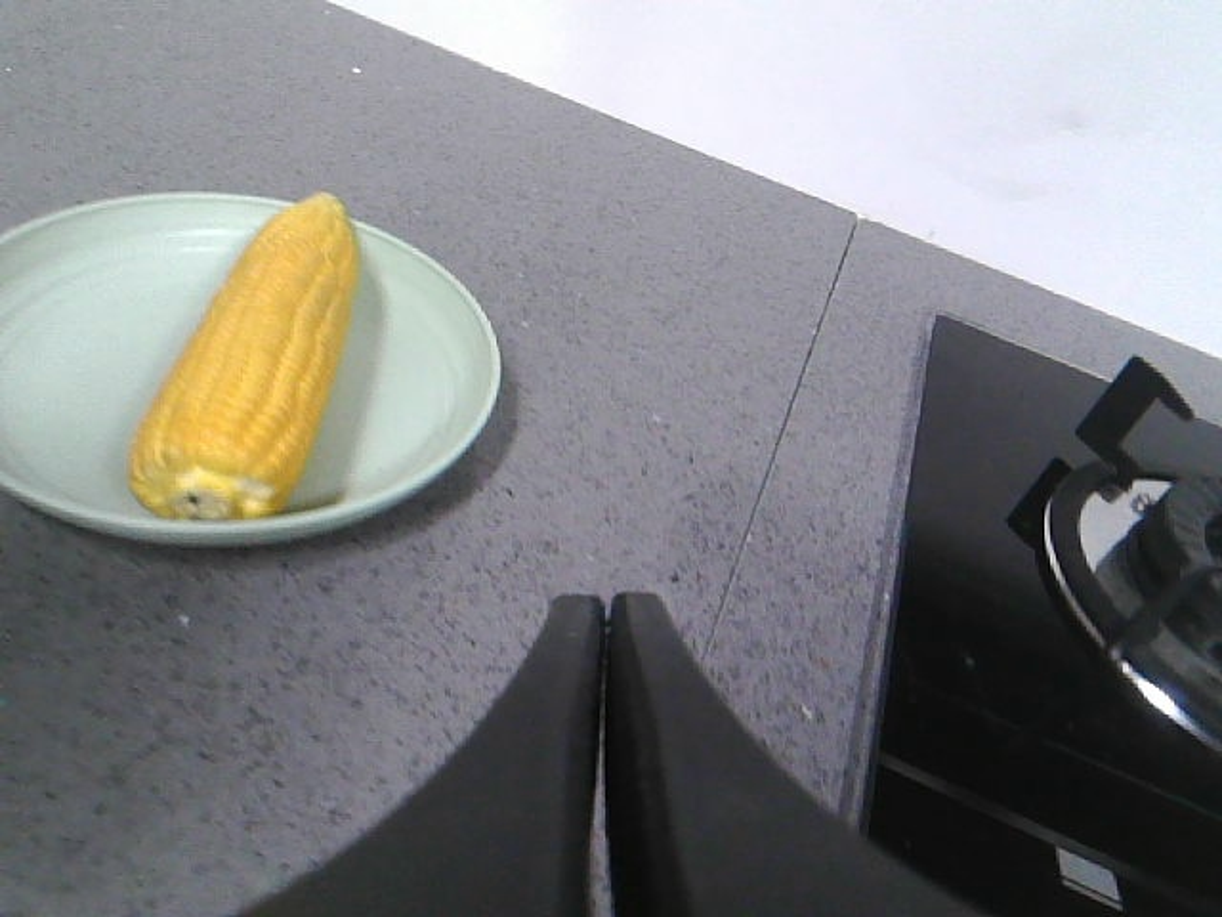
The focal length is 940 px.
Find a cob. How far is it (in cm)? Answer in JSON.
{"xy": [222, 444], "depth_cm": 28.0}
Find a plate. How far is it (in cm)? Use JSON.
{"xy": [107, 281], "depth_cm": 37.7}
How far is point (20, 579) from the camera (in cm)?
28.3
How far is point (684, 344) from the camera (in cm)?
47.0
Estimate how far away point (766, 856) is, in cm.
6.4
